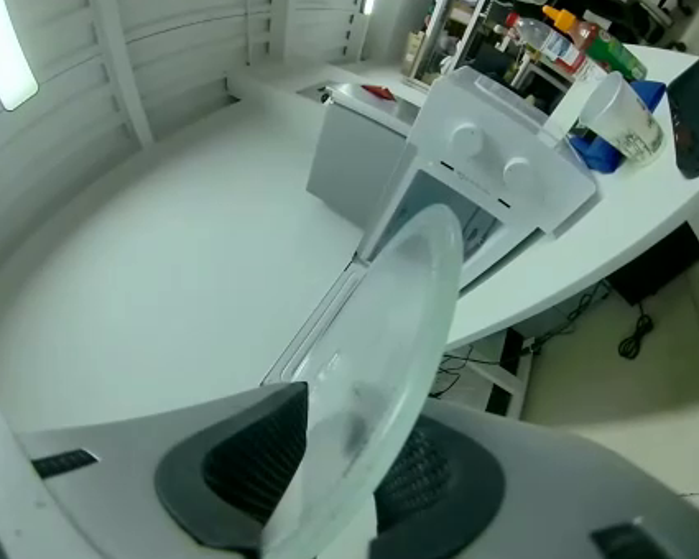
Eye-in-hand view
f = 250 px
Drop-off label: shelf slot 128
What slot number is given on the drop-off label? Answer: The drop-off label gives slot 128.
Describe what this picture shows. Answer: A gripper holds a clear round plate in front of an open white microwave on a white table, with a cup and bottles nearby.
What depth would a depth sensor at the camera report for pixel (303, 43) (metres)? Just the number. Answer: 1.716
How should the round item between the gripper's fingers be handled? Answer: Grip it firmly but gently by the edge.
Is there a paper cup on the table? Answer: Yes, a white cup stands on the table at the right.
